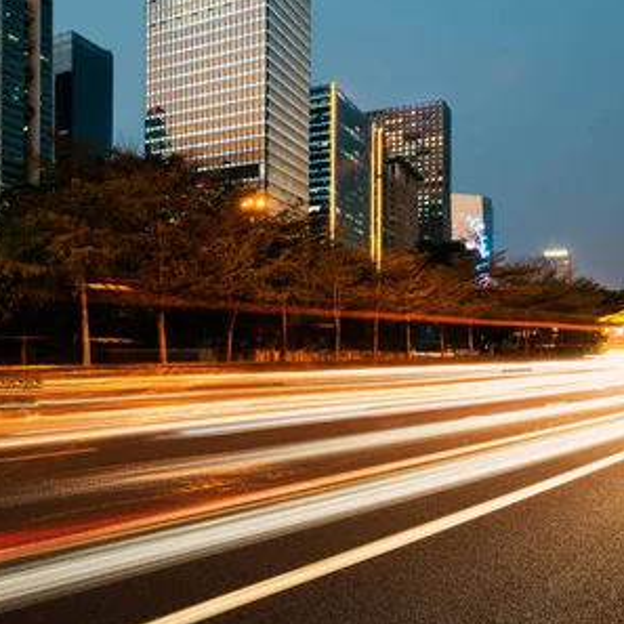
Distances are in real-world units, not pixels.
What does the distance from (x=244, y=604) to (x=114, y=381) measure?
23.2 m

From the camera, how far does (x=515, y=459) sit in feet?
39.0

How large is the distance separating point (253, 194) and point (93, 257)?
19817 millimetres

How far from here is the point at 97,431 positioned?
1453 centimetres

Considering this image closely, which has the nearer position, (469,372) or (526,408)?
(526,408)

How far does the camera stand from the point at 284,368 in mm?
37471

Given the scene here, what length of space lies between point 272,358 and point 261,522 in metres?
44.6

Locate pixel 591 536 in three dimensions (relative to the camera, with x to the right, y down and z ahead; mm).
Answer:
(2538, 2082, 7316)

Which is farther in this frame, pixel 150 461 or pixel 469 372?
pixel 469 372

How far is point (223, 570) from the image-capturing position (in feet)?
18.5

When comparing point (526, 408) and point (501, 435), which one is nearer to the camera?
point (501, 435)

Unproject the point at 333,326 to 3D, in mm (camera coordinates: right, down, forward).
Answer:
(1513, 1252, 61164)

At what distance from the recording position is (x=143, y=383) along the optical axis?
27135 millimetres

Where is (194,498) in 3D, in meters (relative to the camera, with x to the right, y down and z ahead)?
(-1.28, 2.04, 8.13)

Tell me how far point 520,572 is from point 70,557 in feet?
11.5

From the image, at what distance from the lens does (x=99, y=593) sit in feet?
16.4

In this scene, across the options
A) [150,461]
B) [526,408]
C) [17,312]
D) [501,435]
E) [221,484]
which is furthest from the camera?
[17,312]

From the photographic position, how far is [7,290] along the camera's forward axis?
101ft

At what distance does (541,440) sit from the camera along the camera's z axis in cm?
1433

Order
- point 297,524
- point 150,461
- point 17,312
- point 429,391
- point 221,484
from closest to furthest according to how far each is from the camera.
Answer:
point 297,524
point 221,484
point 150,461
point 429,391
point 17,312

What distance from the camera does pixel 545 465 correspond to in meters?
11.4

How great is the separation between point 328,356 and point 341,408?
3555 cm

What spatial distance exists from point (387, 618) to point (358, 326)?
60237mm
